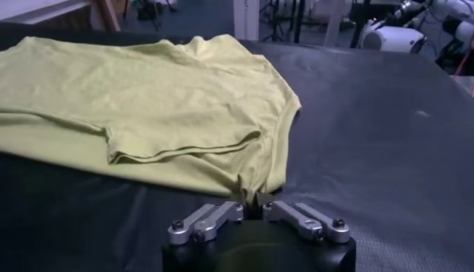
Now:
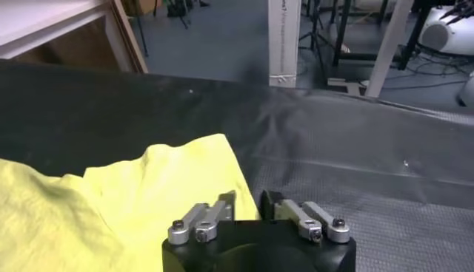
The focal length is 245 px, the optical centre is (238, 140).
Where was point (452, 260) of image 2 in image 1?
[320, 94]
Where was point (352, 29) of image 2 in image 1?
[307, 36]
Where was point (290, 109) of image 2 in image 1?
[248, 48]
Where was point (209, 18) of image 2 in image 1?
[179, 22]
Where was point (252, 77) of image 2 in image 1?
hidden
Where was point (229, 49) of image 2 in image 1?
hidden
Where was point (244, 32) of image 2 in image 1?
[213, 35]
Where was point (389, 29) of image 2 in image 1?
[329, 28]
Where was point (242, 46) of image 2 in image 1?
hidden
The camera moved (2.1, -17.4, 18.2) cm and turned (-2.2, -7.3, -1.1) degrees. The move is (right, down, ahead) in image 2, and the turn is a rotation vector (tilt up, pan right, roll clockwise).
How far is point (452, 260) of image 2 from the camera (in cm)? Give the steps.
Same point in image 1: (320, 94)
Lens distortion: small
Without the rotation = (320, 94) rotated by (2.2, 7.3, 1.1) degrees = (358, 83)
Disparity in y = 83 - 260 = -177 px
Pixels from centre = 83 - 140 = -57 px
Depth = (focal length * move down - pixels from centre * move ahead) / disparity = (245 * (-17.4) - (-57) * 18.2) / (-177) = (-4263 - (-1037.4)) / (-177) = -3225.6 / (-177) = 18.2 cm
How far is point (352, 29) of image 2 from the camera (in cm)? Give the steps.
Same point in image 1: (307, 36)
Lens distortion: small
Without the rotation = (307, 36) rotated by (2.2, 7.3, 1.1) degrees = (346, 21)
Disparity in y = 21 - 29 = -8 px, too small to triangulate
Depth by eye ≈ 252.5 cm
